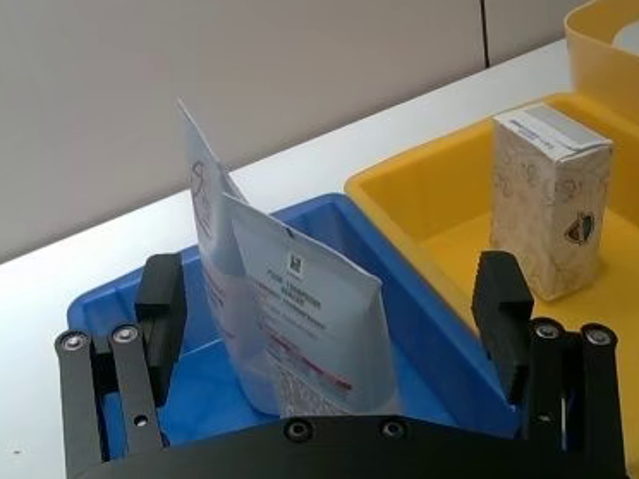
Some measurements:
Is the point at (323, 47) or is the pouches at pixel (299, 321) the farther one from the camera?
The point at (323, 47)
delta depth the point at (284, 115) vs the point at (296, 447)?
46 cm
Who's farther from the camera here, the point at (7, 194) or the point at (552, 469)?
The point at (7, 194)
